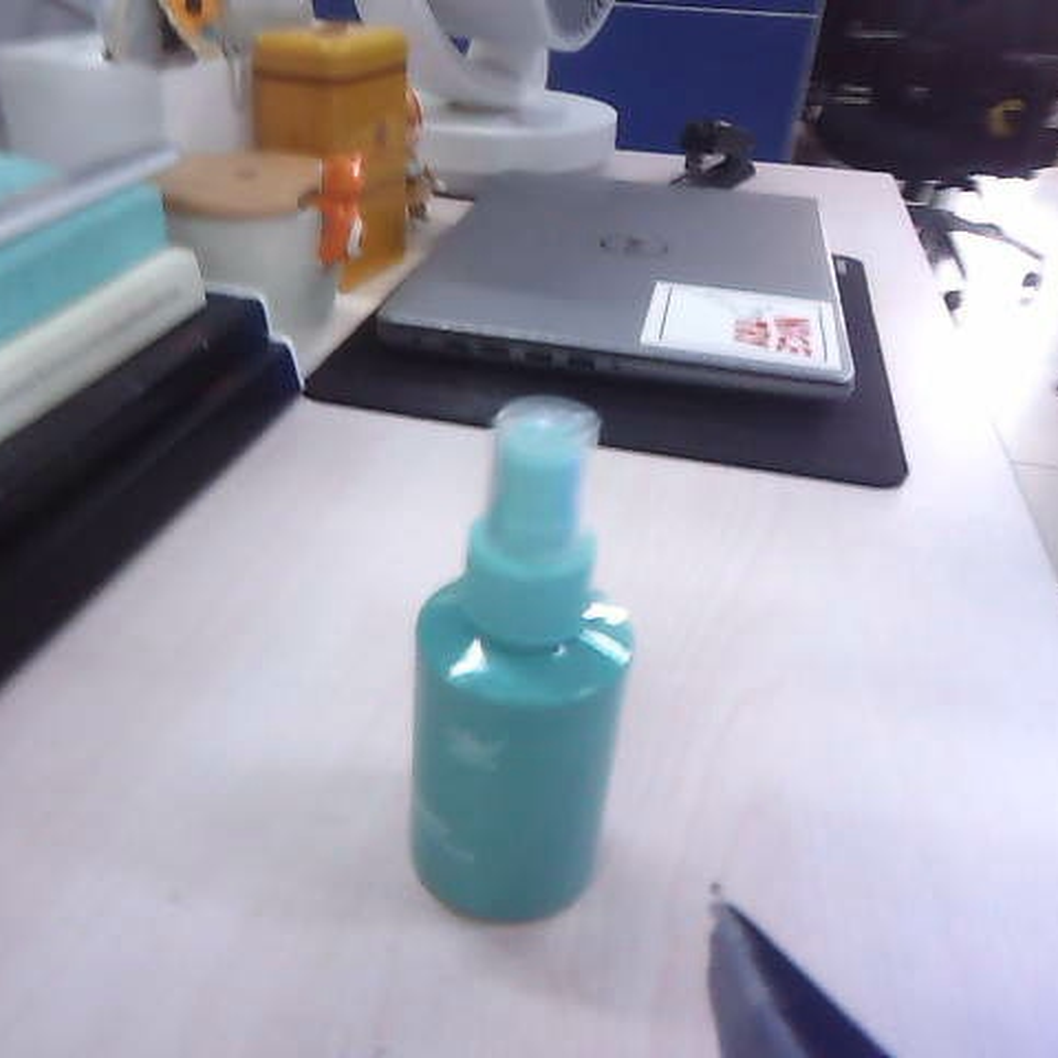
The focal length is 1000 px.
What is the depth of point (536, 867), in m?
0.226
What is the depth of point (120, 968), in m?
0.223
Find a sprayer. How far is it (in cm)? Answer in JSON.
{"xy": [519, 730], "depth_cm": 20.1}
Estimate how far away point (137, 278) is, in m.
0.401
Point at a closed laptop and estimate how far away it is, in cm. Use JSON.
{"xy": [624, 289], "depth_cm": 53.4}
